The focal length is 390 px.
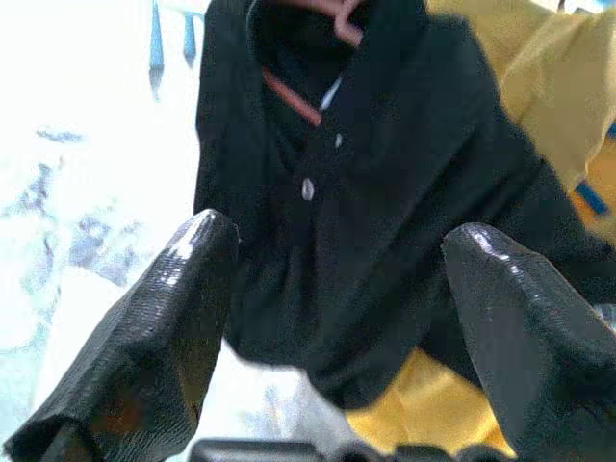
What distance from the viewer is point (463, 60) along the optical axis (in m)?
0.20

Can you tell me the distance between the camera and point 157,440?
0.06 meters

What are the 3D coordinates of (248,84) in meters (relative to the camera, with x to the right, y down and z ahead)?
(-0.048, -0.114, 0.310)

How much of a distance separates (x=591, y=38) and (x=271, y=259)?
296mm

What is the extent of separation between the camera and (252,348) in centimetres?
41.7

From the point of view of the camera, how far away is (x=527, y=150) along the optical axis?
0.661 feet

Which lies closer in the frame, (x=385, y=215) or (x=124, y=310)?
(x=124, y=310)

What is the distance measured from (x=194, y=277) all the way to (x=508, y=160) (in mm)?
189

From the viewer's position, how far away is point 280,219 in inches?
13.50

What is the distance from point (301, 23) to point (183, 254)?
25.0 cm

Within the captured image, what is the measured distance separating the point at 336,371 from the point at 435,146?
0.817 feet

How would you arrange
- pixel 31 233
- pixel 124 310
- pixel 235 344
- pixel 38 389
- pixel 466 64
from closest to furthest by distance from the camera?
pixel 124 310 < pixel 466 64 < pixel 235 344 < pixel 38 389 < pixel 31 233

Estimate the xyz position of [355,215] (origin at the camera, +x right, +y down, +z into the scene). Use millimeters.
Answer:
(31, -8, 256)

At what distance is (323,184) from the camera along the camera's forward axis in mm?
282

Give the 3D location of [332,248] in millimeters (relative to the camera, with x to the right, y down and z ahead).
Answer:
(17, 16, 281)

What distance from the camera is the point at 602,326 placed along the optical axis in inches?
2.33

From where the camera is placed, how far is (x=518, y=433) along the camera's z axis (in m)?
0.07

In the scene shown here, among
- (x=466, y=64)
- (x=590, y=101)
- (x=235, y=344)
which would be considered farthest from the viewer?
(x=235, y=344)

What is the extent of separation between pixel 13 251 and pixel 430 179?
3.451 ft

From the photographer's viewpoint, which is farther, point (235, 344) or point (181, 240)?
point (235, 344)

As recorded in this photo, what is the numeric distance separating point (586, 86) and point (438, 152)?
15.3cm

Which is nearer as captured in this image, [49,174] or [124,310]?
[124,310]

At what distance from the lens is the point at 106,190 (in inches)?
43.88
